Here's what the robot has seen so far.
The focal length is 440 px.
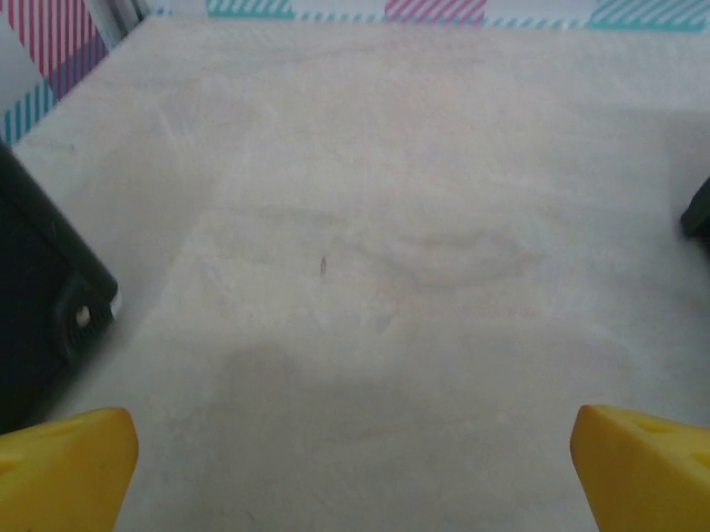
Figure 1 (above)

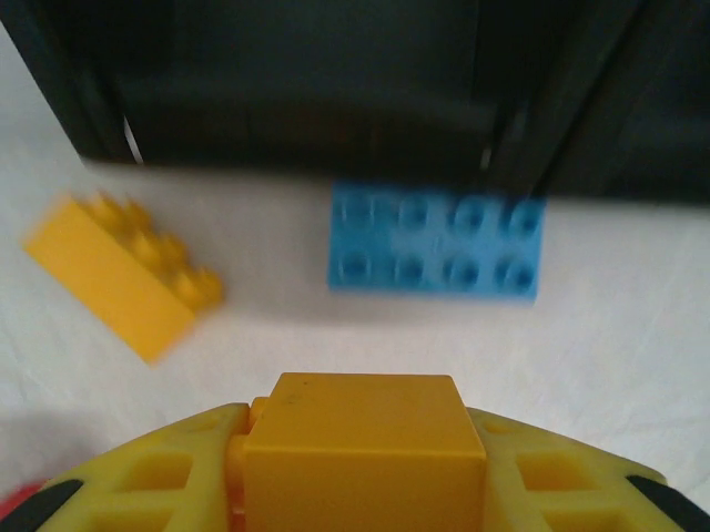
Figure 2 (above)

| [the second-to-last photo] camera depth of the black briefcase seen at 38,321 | 15 cm. |
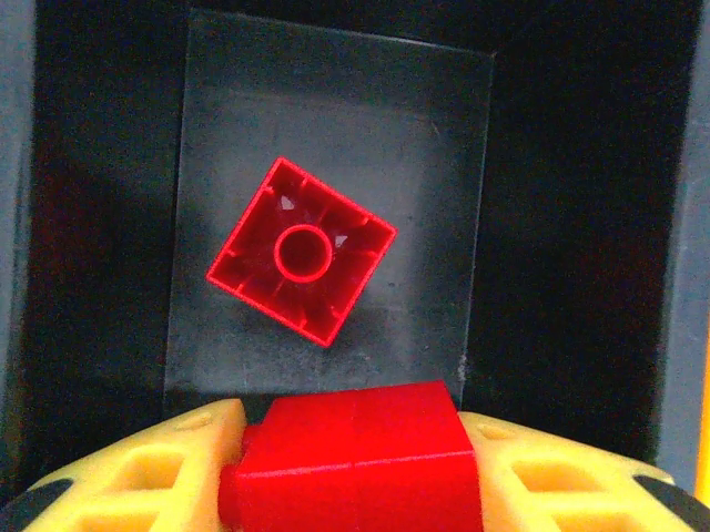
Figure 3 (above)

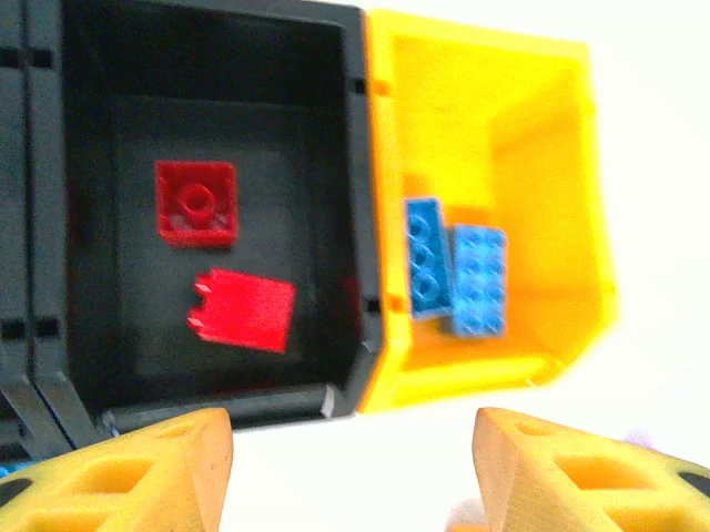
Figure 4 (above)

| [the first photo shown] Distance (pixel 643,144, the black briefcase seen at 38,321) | 31 cm. |
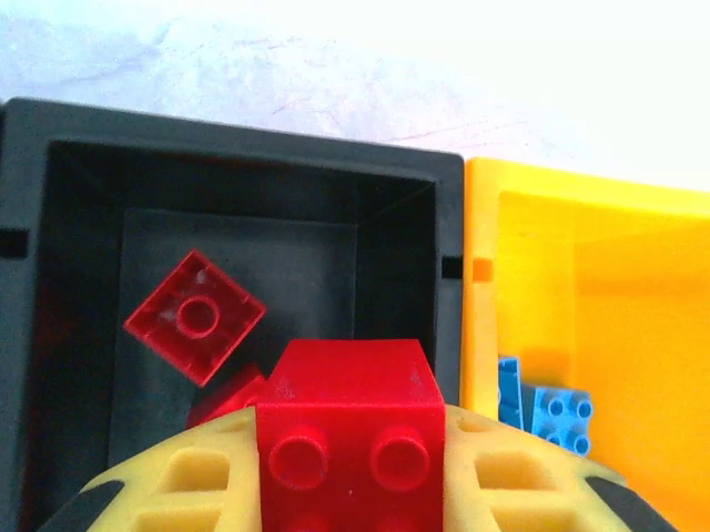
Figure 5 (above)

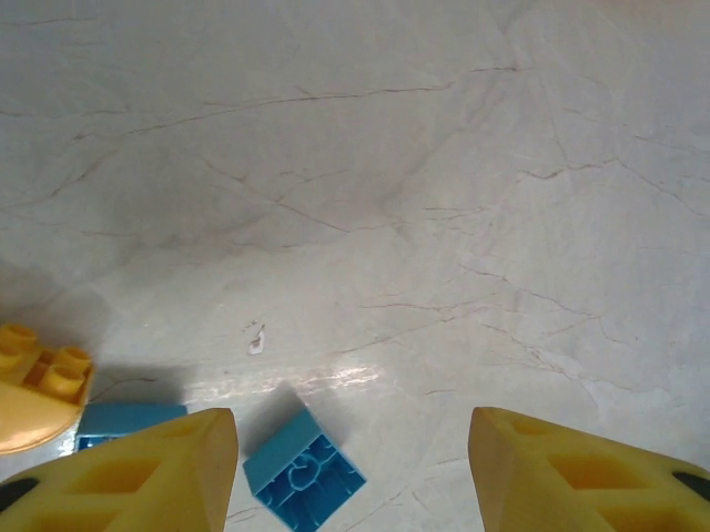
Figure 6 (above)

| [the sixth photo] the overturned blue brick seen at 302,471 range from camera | 17 cm. |
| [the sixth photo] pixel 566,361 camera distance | 24 cm. |
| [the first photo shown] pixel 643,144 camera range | 25 cm. |
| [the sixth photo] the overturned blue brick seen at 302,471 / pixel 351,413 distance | 3 cm. |
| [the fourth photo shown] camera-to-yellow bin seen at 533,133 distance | 24 cm. |
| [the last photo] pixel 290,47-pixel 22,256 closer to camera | Pixel 22,256. |
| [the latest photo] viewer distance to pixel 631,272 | 25 cm. |
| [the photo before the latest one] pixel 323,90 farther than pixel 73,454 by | 7 cm. |
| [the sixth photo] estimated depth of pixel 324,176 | 16 cm. |
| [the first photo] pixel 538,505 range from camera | 14 cm. |
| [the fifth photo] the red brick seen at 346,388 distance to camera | 7 cm. |
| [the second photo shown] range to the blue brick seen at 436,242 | 13 cm. |
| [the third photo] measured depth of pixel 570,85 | 10 cm. |
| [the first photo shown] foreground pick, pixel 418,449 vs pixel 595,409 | Pixel 595,409. |
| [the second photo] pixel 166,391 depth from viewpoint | 15 cm. |
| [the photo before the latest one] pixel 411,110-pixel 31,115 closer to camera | Pixel 31,115. |
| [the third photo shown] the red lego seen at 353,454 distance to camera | 7 cm. |
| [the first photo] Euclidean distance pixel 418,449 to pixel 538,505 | 4 cm. |
